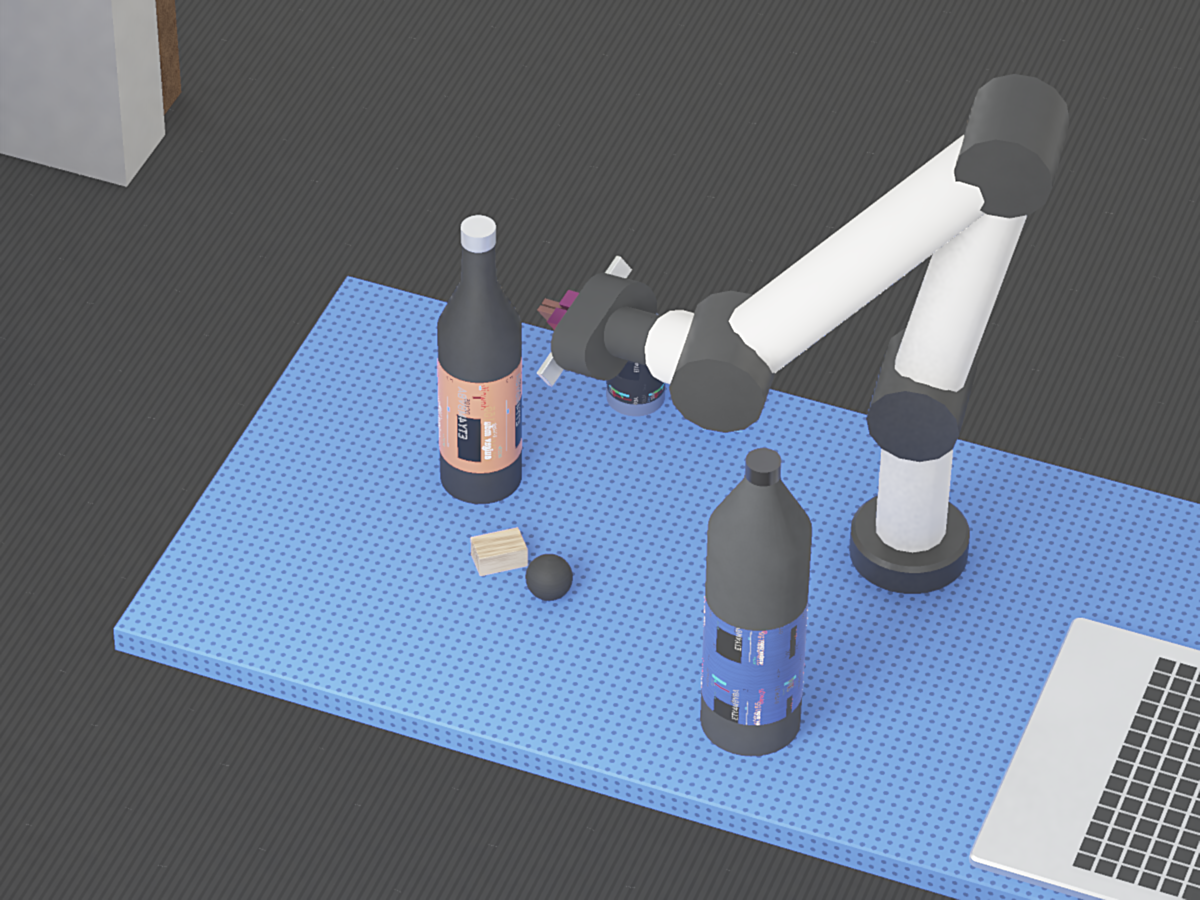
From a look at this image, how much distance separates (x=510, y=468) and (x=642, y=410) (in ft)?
0.54

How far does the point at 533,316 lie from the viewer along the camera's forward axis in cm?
552.2

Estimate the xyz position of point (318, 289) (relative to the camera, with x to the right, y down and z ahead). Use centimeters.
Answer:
(-36.1, -20.6, 555.6)

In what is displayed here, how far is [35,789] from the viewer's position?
4.92m

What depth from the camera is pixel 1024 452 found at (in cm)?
534.7

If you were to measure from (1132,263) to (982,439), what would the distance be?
40.0cm

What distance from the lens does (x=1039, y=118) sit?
355.2 cm

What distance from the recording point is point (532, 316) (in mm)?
5522

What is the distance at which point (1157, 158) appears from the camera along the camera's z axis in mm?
5768

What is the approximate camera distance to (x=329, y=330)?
4.14 meters

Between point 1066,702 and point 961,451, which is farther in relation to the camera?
point 961,451

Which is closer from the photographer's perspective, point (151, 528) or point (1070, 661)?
point (1070, 661)

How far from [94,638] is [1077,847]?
1.76 metres

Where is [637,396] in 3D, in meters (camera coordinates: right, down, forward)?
(0.035, -0.050, 4.038)

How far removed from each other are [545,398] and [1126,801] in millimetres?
719

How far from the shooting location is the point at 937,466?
3.81 m

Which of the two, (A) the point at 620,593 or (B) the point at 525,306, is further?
(B) the point at 525,306
